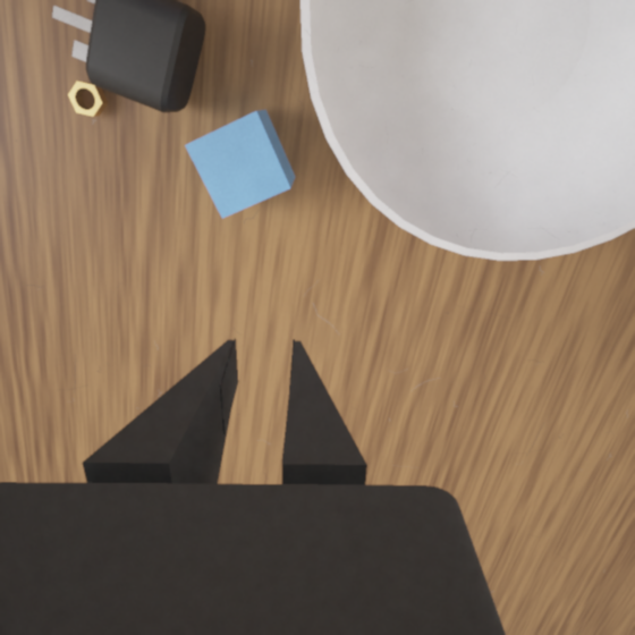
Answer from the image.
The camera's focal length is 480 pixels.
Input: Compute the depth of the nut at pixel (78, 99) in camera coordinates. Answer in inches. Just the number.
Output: 8.4
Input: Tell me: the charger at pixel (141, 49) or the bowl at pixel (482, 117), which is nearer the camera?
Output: charger
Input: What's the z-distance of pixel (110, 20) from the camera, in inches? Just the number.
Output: 6.8
